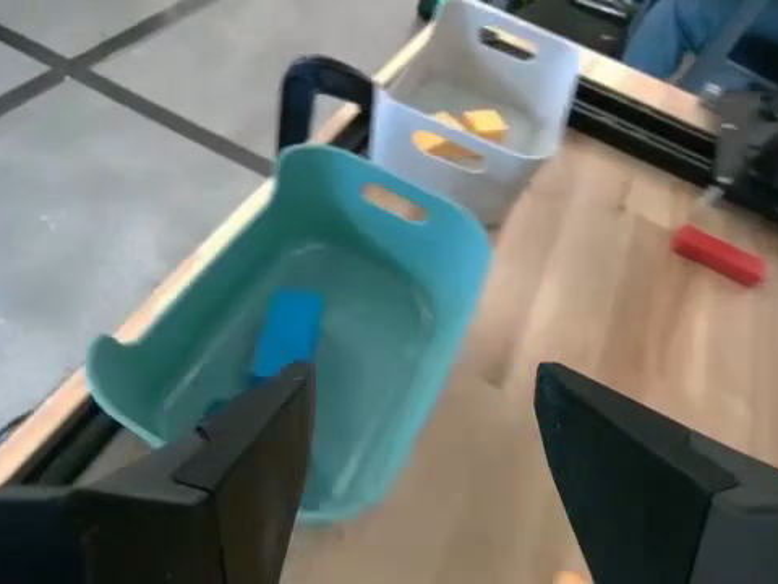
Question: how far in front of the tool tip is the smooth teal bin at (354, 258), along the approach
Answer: 26.4 cm.

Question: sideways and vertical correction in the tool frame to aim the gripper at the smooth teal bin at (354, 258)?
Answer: Left: 3.5 cm; down: 4.7 cm.

